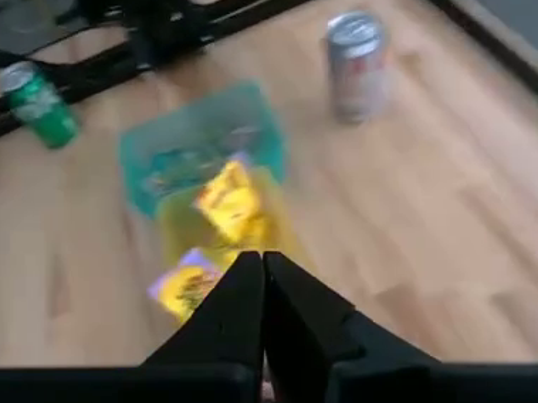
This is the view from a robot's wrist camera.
Along the camera's viewing axis, the red aluminium soda can is 49 centimetres out.
The physical width of the red aluminium soda can comes out to 6 centimetres.
The real-world length of the red aluminium soda can comes to approximately 13 centimetres.
